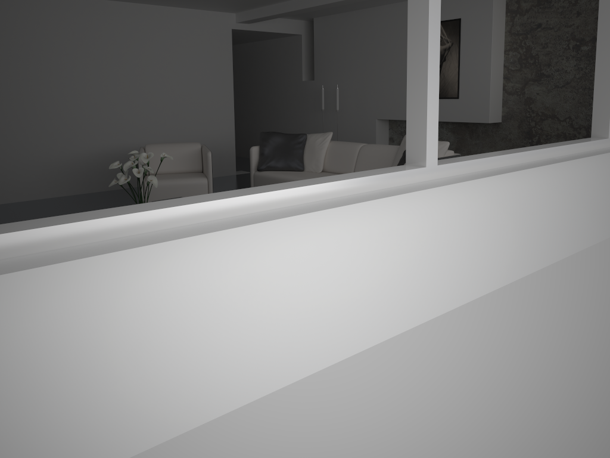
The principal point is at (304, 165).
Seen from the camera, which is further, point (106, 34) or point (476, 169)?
point (106, 34)

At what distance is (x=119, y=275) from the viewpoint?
1.74 metres

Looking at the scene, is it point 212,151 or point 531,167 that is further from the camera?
point 212,151

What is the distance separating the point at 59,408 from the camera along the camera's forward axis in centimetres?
165

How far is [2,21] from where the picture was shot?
20.0 feet

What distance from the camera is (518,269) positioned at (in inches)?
138

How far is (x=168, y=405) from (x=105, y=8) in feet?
20.0

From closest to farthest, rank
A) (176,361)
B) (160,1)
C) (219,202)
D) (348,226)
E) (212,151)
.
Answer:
(219,202) < (176,361) < (348,226) < (160,1) < (212,151)

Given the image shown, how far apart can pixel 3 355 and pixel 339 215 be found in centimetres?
138

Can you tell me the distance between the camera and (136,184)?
288 inches

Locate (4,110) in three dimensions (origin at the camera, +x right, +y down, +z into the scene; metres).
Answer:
(-3.55, -0.65, 6.19)

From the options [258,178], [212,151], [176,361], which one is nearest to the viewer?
[176,361]

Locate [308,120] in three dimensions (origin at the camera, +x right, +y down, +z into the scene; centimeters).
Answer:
(7, -79, 903)

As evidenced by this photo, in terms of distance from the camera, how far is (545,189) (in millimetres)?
3641

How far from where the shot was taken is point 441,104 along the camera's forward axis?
693cm

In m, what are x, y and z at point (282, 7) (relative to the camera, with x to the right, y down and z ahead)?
(-0.31, -2.17, 7.19)

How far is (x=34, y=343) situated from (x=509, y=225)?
109 inches

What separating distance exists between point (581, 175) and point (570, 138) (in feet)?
7.21

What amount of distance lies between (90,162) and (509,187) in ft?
17.9

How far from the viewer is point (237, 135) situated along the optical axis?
1081 centimetres

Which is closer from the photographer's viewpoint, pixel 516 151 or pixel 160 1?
pixel 516 151

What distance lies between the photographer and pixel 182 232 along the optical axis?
145cm

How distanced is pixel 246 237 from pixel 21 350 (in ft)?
2.73
